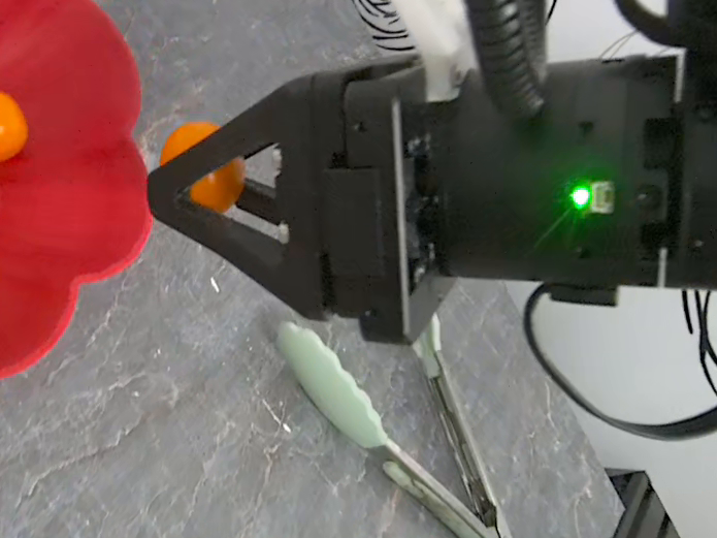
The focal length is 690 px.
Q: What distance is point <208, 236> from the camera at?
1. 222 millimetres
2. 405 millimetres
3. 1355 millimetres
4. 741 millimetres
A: 1.
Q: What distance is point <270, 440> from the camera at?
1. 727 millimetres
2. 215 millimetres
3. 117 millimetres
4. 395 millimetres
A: 4.
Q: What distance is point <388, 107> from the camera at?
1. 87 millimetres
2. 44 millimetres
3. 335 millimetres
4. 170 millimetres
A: 4.
